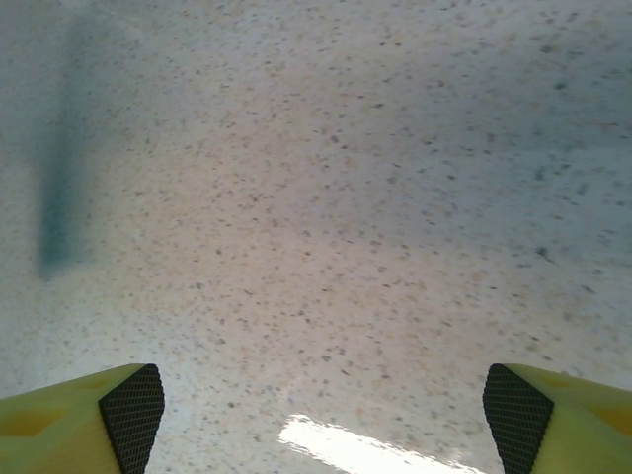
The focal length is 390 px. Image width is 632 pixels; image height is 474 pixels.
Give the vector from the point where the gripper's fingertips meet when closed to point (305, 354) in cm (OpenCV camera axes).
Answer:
(-0.8, 2.5, 11.0)

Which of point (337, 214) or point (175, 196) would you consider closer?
point (337, 214)

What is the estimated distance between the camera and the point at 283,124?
222 millimetres

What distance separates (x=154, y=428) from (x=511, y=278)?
0.140 metres

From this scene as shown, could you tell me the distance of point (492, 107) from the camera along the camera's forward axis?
167 mm

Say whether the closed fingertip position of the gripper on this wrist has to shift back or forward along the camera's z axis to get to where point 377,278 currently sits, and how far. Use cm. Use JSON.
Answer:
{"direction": "forward", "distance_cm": 9.4}

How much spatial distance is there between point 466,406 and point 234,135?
7.61 inches

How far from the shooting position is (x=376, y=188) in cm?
19.1

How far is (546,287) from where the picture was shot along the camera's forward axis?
0.500 feet

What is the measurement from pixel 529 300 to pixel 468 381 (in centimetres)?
4.3

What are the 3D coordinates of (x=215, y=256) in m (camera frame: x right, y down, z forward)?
(-0.063, 0.009, 0.239)

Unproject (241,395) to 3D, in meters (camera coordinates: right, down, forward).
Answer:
(-0.044, 0.089, 0.221)

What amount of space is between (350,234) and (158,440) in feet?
0.621

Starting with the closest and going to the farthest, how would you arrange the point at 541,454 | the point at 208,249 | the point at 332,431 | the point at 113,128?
the point at 541,454, the point at 332,431, the point at 208,249, the point at 113,128

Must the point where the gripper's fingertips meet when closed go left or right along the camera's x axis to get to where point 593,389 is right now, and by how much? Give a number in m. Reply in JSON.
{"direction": "right", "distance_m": 0.052}

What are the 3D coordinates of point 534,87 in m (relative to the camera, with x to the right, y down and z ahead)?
(0.091, -0.064, 0.160)

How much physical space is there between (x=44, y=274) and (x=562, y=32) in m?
0.401

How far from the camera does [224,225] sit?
23.7 centimetres

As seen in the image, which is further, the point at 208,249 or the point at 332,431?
the point at 208,249

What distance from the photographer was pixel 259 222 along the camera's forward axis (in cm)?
22.5

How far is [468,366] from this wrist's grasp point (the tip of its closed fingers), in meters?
0.097

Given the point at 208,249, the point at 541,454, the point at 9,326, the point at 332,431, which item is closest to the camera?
the point at 541,454

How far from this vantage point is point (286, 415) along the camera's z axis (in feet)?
0.674

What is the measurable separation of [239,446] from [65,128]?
0.305 metres

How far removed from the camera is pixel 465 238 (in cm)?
16.9

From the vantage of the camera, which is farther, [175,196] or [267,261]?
[175,196]

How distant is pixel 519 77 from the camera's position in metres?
0.163
